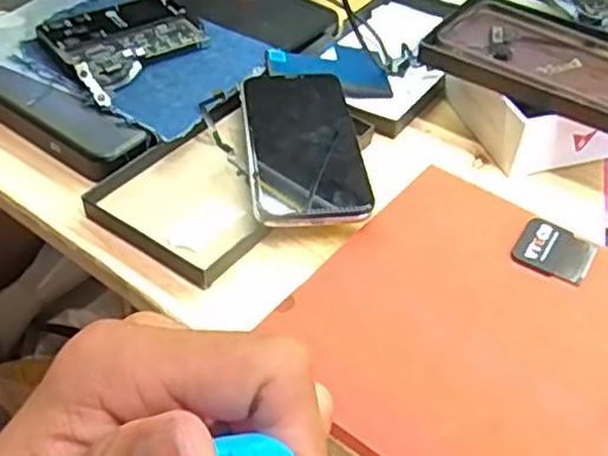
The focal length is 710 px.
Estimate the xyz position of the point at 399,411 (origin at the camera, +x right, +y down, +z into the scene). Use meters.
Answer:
(0.045, 0.086, 0.332)

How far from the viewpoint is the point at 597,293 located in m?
0.388

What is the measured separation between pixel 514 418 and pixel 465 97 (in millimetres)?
245

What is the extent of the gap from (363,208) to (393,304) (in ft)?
0.206

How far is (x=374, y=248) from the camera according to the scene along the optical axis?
403mm

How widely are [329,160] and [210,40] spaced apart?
0.152 meters

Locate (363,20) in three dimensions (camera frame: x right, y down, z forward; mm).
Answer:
(49, -172, 585)

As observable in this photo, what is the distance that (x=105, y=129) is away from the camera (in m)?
0.454

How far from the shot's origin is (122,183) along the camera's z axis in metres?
0.438

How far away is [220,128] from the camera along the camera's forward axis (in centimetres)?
48.8

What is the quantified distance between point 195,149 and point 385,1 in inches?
9.68

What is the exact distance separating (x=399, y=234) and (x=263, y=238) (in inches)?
3.13

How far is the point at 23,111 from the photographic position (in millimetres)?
472

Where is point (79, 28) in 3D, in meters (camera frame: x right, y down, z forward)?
(-0.162, -0.143, 0.510)

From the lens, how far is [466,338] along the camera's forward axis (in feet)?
1.202

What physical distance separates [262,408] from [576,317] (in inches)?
10.55

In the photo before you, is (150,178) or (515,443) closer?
(515,443)

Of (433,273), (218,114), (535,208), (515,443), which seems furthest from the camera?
(218,114)

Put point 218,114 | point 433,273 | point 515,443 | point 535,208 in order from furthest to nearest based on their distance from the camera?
point 218,114, point 535,208, point 433,273, point 515,443

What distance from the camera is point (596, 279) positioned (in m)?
0.395

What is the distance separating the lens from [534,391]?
34.5 centimetres

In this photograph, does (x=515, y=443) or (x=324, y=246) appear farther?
(x=324, y=246)
